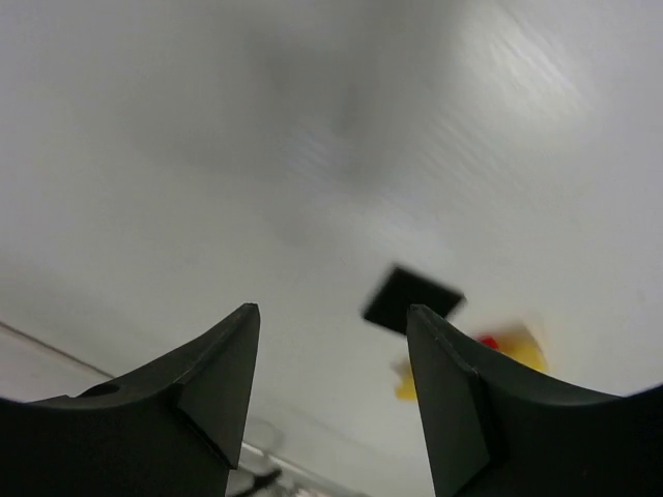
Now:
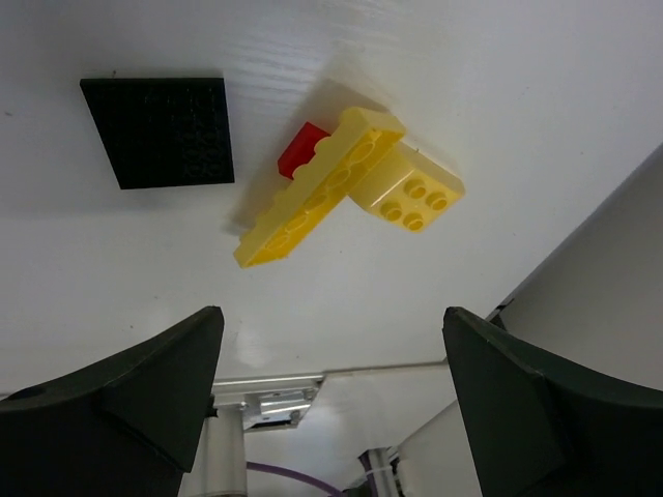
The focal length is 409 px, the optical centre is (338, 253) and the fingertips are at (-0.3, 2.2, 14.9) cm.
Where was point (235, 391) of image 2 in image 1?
[287, 475]
